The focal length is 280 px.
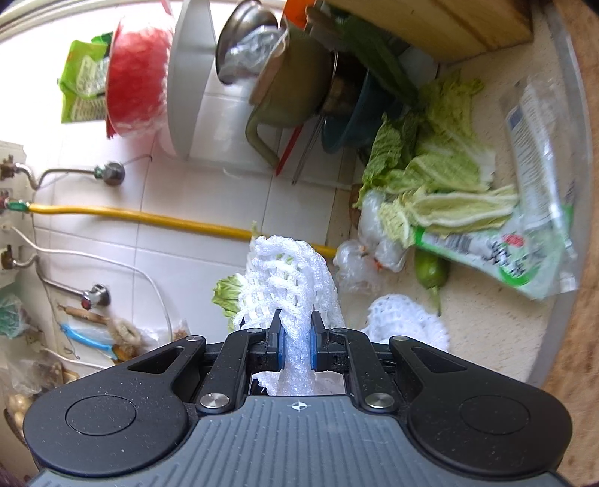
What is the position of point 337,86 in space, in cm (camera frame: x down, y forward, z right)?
(-24.3, 35.4, 5.6)

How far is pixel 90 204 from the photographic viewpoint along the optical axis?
45.2 centimetres

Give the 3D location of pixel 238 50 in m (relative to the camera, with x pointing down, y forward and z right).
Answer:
(-0.264, 0.288, -0.080)

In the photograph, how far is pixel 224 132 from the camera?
482 millimetres

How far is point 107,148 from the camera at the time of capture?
44.2 cm

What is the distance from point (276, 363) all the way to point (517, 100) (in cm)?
27.4

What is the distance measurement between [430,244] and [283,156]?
1.053 ft

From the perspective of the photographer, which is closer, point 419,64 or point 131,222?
point 419,64

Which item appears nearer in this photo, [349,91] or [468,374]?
[468,374]

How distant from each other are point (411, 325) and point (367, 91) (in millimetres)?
286

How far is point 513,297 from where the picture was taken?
6.54 inches

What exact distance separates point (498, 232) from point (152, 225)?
1.782 ft

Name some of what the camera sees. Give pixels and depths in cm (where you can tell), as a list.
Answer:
- yellow hose (131,215): 47.0 cm
- blue basin (348,123)
- green pot (295,90): 34.6 cm
- red bowl (137,83): 26.6 cm
- white foam fruit net (287,277)
- wooden cutting board (449,26)

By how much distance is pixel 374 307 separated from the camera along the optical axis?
27.5cm

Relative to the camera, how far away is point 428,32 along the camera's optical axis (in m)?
0.204

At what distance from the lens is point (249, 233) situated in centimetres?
52.1

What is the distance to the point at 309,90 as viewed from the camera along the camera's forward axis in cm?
35.1

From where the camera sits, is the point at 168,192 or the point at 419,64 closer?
the point at 419,64
